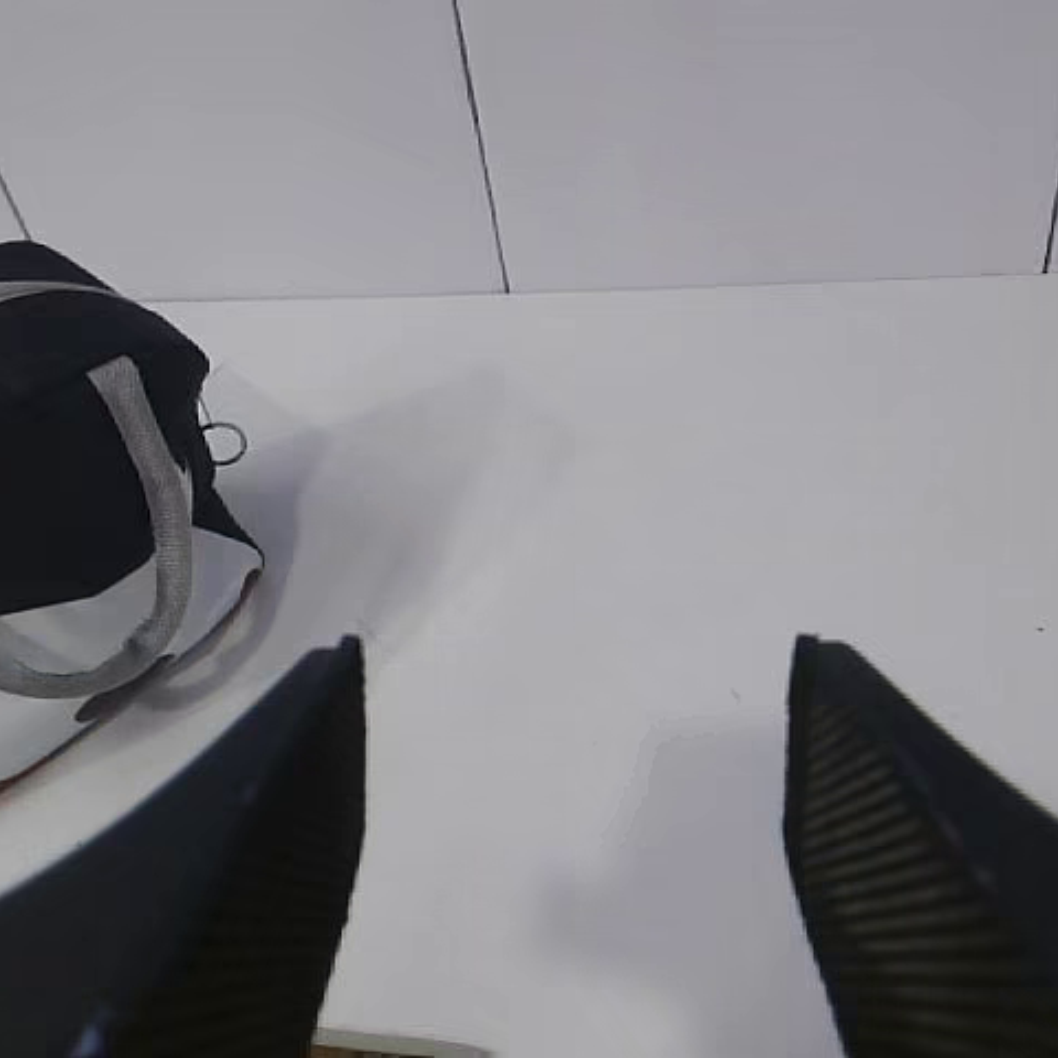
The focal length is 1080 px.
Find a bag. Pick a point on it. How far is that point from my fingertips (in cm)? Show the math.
Where the fingertips would meet: pixel (569, 714), depth ≈ 12.1 cm
Bag: pixel (58, 545), depth ≈ 47.4 cm
Ahead = object depth - fingertip depth = 47.4 - 12.1 = 35.3 cm
Right of the fingertips ≈ -22.6 cm
Down from the fingertips ≈ 0.0 cm
Total distance = sqrt(ahead^2 + right^2 + down^2) = sqrt(35.3^2 + (-22.6)^2 + 0.0^2) = 41.9 cm
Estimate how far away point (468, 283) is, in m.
0.869
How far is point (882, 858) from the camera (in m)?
0.091
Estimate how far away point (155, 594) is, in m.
0.502
